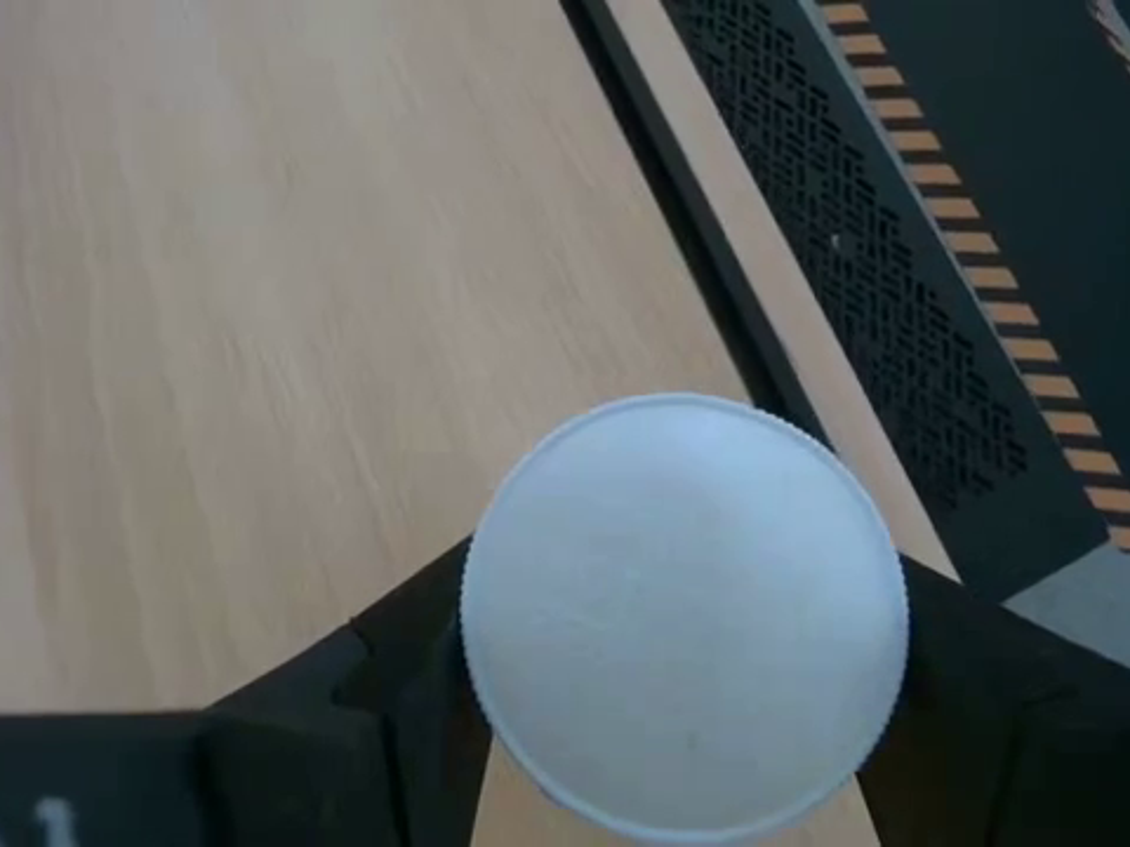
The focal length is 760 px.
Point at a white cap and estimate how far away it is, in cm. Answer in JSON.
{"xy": [688, 619], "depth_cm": 7.5}
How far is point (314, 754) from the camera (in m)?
0.049
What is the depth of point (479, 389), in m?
0.152
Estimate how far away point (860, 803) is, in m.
0.143
